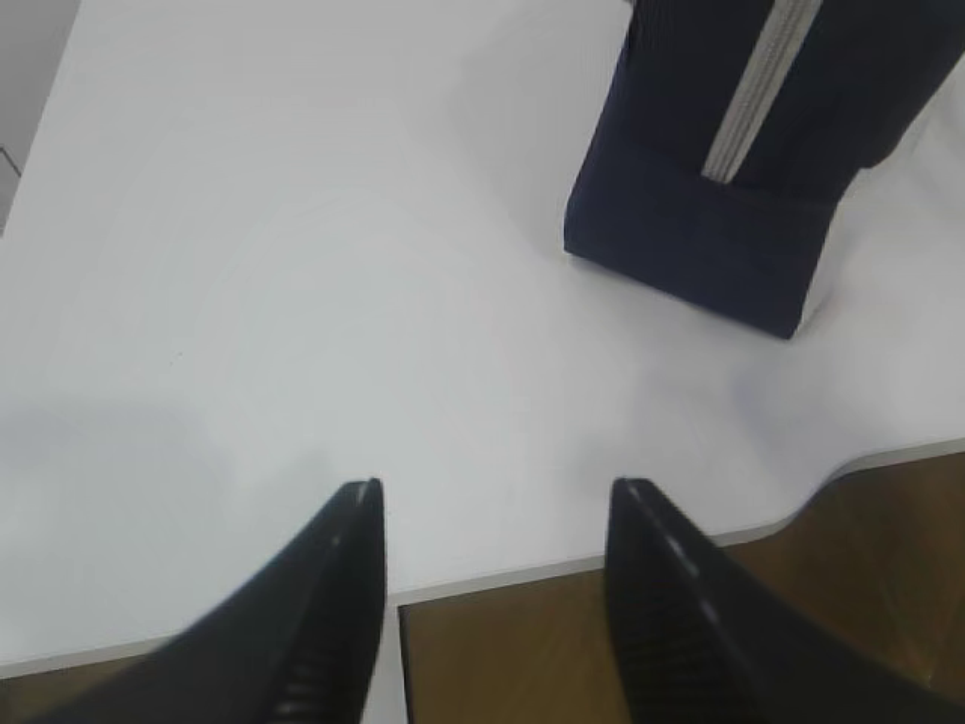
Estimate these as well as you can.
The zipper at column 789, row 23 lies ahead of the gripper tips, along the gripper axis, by 0.197 meters.
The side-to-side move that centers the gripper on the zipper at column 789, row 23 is 0.109 meters to the right.
